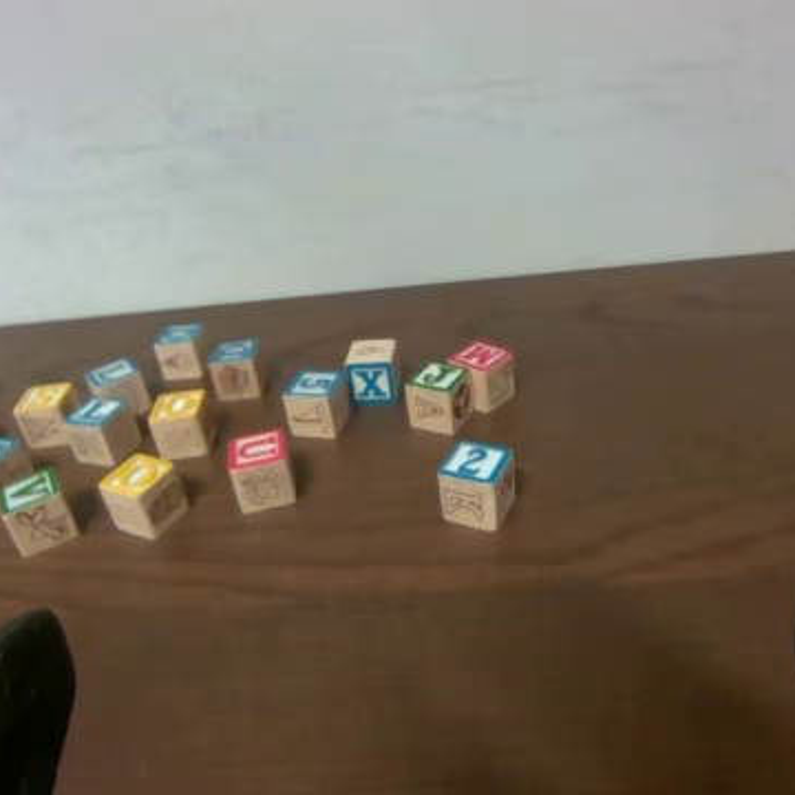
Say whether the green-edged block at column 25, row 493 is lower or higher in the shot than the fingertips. Higher
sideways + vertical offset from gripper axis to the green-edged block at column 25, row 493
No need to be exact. Left by 20 centimetres; down by 13 centimetres
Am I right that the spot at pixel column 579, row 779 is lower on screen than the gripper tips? Yes
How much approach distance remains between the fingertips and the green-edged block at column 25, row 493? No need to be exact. 24 centimetres
